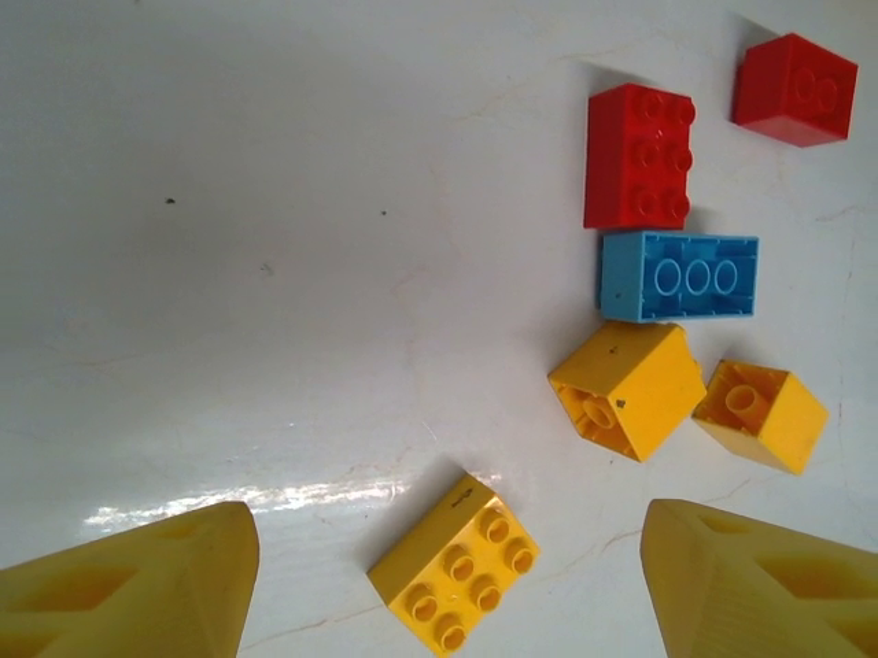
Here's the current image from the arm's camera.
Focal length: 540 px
Input: If the arm swaps the places of the yellow brick located at (757, 410) and the yellow lego located at (449, 572), which way does the yellow lego located at (449, 572) travel in the image, right or left?
Output: right
Input: Turn the picture a quarter turn counterclockwise: would the yellow brick located at (757, 410) be above or below the yellow lego located at (449, 572)?
Output: above
Input: If the gripper ignored the item closer to the image's bottom edge, which of the yellow lego located at (449, 572) or the yellow brick located at (757, 410) would it pick?
Output: the yellow brick
